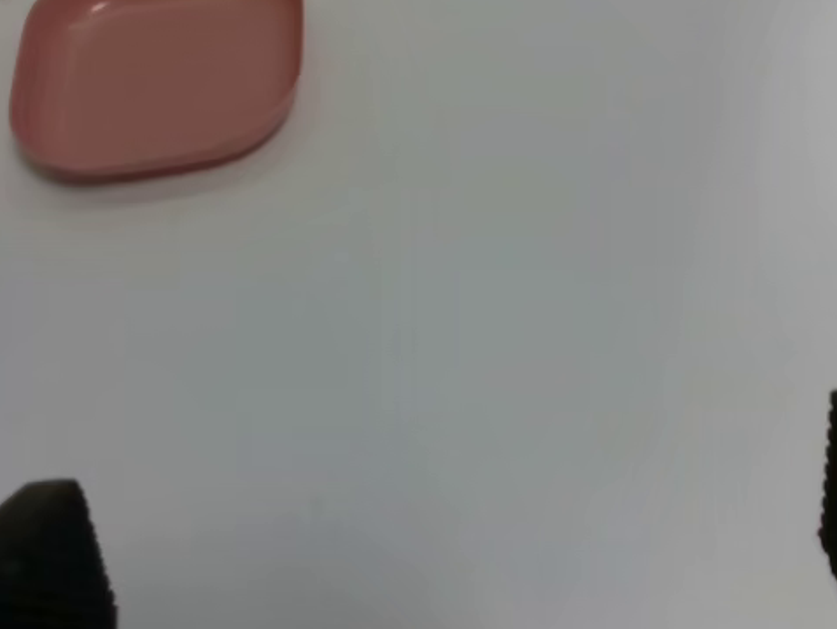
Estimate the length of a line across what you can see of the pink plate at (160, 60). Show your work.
Real span ≈ 13.5 cm
Edges: (12, 77), (303, 50)
Apparent span = sqrt((303 - 12)^2 + (77 - 50)^2) = 292 px
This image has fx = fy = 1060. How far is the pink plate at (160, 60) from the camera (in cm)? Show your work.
Distance = focal length * real span / apparent span = 1060 * 13.5 / 292 = 49.0 cm
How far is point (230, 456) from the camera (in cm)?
38.6
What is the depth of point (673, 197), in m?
0.461
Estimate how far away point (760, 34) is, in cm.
52.6
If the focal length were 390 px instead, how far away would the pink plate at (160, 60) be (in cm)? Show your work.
Distance = focal length * real span / apparent span = 390 * 13.5 / 292 = 18.0 cm
